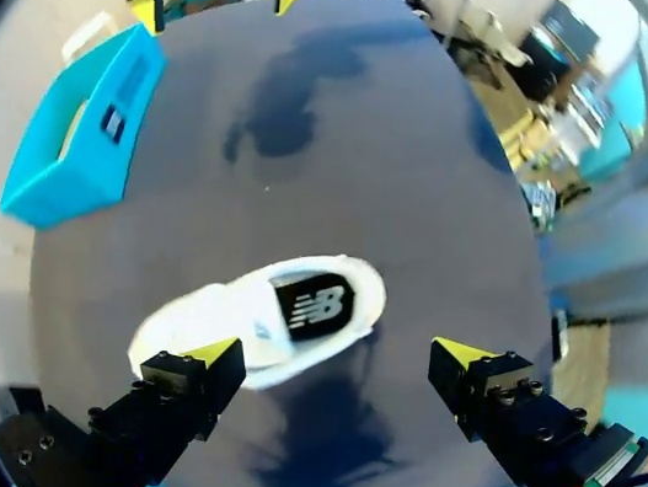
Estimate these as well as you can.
Prompt: For this image, determine the depth of the surface at (515, 349). Report lengths in inches. Leave out the unit.
Response: 10.8

Prompt: camera to the surface at (542, 117) distance pls
Report lengths in inches. Leave out the unit.
Response: 55.8

Prompt: Of the surface at (514, 62) and the surface at (394, 463), which sits deeper in the scene?
Response: surface at (514, 62)

Prompt: The surface at (454, 309) is how far from the camera? Report lengths in inches. Leave out the unit.
Response: 11.4

Prompt: Estimate the camera's range to the surface at (378, 455). Report lengths in inches. Leave out the unit.
Response: 9.4

Prompt: how far between the surface at (514, 62) and the surface at (454, 309)
Report lengths in inches. Leave out the unit.
Response: 76.5

Prompt: Estimate the camera's range to the surface at (389, 435). Report lengths in inches. Leave out the unit.
Response: 9.7

